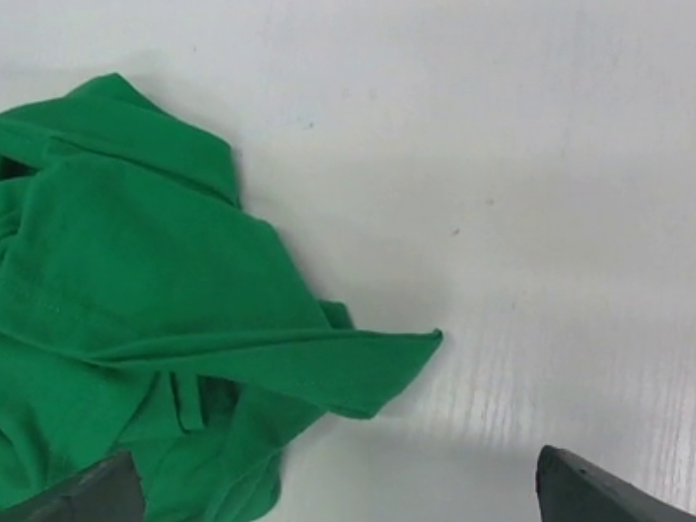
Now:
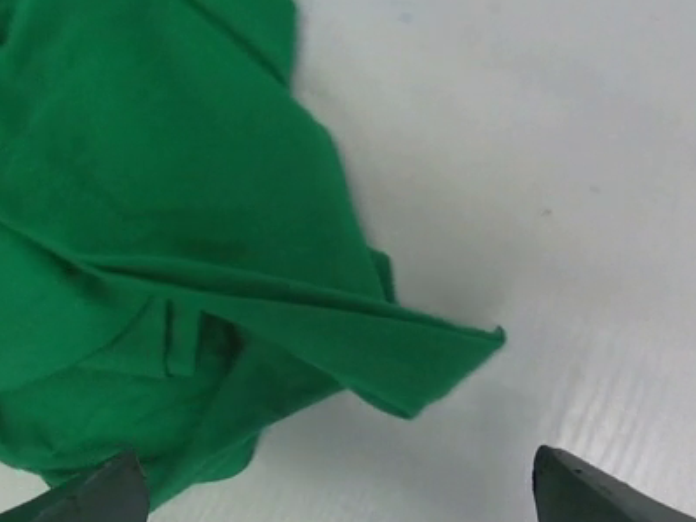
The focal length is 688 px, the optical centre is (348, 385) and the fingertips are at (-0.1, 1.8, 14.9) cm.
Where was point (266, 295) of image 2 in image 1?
[228, 346]
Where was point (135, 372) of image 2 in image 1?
[162, 436]
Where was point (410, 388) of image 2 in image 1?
[366, 392]
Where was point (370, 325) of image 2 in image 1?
[317, 348]
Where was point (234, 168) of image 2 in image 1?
[195, 267]
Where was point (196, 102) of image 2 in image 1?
[157, 230]
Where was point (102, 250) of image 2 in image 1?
[107, 347]
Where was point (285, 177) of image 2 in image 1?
[235, 264]
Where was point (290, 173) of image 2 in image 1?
[239, 260]
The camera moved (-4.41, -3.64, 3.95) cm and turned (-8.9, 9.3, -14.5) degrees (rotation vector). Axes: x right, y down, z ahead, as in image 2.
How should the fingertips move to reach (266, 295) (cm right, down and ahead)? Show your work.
In image 1: (228, 346)
Lens distortion: small
With the camera's turn undone = (228, 346) rotated by (8.9, -9.3, 14.5) degrees = (134, 188)
Parallax in x = 134 - 266 = -132 px
Pixels from centre = 134 - 348 = -214 px
Depth = (focal length * move right - pixels from centre * move ahead) / parallax = (688 * (-4.41) - (-214) * 3.95) / (-132) = (-3034.08 - (-845.3)) / (-132) = -2188.78 / (-132) = 16.6 cm
Right of the camera = (x - centre x) * depth / focal length = (266 - 348) * 16.6 / 688 = -2.0 cm
Down from the camera = (y - centre y) * depth / focal length = (295 - 385) * 16.6 / 688 = -2.2 cm
From the fingertips = (right, down, depth) - fingertips = (-2.0, -2.2, 16.6) - (-0.1, 1.8, 14.9) = (-1.9, -4.0, 1.7) cm
Between the fingers? no
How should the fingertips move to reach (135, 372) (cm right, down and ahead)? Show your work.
In image 1: (162, 436)
Lens distortion: small
With the camera's turn undone = (162, 436) rotated by (8.9, -9.3, 14.5) degrees = (41, 263)
Parallax in y = 263 - 372 = -109 px
Pixels from centre = 263 - 385 = -122 px
Depth = (focal length * move down - pixels from centre * move ahead) / parallax = (688 * (-3.64) - (-122) * 3.95) / (-109) = (-2504.32 - (-481.9)) / (-109) = -2022.42 / (-109) = 18.6 cm
Right of the camera = (x - centre x) * depth / focal length = (135 - 348) * 18.6 / 688 = -5.8 cm
Down from the camera = (y - centre y) * depth / focal length = (372 - 385) * 18.6 / 688 = -0.4 cm
From the fingertips = (right, down, depth) - fingertips = (-5.8, -0.4, 18.6) - (-0.1, 1.8, 14.9) = (-5.7, -2.2, 3.7) cm
Between the fingers? no
